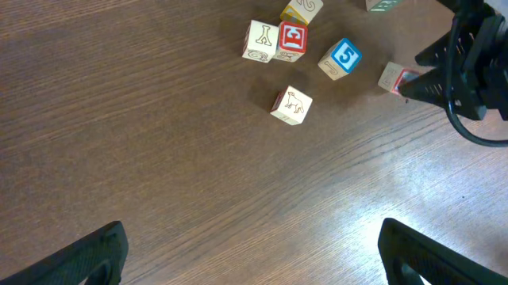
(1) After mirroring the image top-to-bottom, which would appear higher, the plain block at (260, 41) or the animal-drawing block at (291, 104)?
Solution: The animal-drawing block.
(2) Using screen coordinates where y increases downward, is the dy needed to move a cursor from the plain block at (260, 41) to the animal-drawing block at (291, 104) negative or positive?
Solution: Positive.
